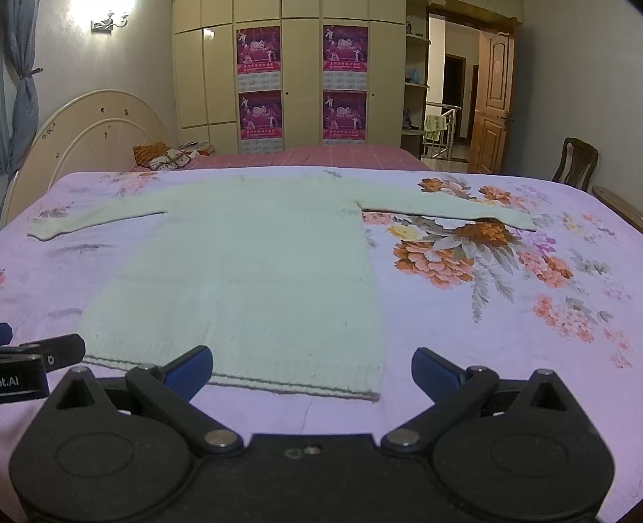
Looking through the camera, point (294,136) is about 2.54 m away.
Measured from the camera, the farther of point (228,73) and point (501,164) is point (501,164).
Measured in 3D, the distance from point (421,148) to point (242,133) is 1.85 m.
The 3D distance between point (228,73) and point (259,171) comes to 2.12 m.
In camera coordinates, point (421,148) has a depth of 3.08 m.
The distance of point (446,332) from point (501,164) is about 2.94 m.
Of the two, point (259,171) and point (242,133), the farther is point (242,133).
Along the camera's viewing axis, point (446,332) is 0.31 m out.
